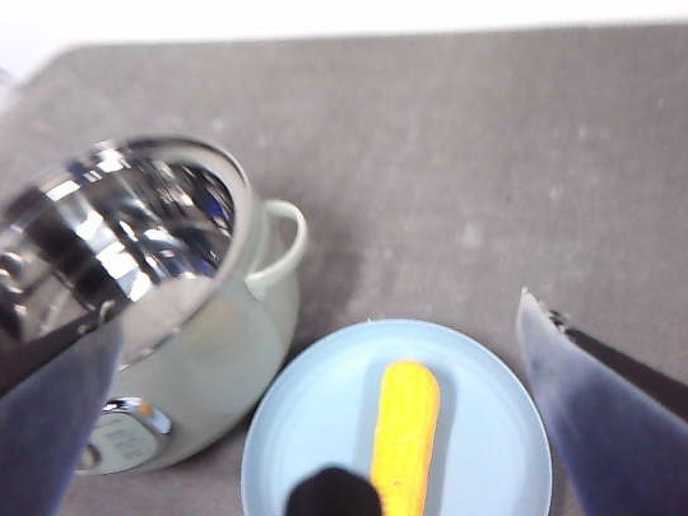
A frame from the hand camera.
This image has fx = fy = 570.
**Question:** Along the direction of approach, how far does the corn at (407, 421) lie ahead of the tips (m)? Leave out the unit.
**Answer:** 0.177

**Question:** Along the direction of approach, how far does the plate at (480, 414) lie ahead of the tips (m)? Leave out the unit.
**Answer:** 0.200

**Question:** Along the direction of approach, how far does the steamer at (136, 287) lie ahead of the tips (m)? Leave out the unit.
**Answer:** 0.346

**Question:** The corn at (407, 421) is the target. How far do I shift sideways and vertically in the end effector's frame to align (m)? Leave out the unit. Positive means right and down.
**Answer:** (0.053, 0.187)

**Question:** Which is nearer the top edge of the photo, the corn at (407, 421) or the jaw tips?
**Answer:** the jaw tips

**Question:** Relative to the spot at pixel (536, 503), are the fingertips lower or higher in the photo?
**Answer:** higher

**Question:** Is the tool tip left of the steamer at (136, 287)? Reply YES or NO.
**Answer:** NO

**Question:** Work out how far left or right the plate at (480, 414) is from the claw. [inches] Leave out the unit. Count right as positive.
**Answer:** 4.2

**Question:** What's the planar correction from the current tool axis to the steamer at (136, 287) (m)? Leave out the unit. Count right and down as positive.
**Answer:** (-0.170, 0.184)

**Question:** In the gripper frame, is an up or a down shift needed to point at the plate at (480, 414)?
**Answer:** down

